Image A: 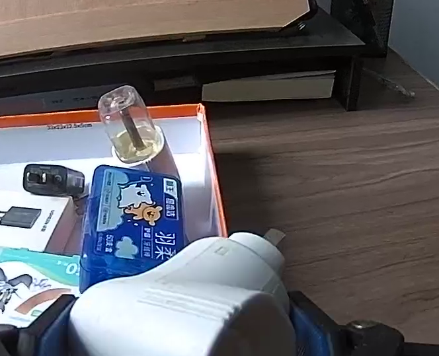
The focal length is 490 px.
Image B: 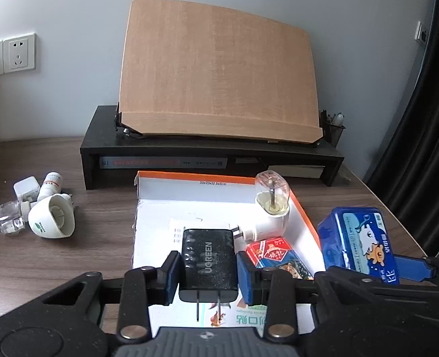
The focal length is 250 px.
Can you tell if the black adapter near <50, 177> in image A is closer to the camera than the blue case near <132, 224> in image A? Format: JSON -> {"value": false}
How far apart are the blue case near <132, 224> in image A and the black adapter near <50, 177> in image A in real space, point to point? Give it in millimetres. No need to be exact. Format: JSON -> {"value_mm": 98}
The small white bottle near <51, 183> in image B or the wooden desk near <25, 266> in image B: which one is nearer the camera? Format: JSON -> {"value": "wooden desk"}
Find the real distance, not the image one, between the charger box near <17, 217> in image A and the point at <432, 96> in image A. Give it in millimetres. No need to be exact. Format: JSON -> {"value_mm": 464}
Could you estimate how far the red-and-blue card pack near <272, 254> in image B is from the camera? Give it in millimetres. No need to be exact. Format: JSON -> {"value_mm": 289}
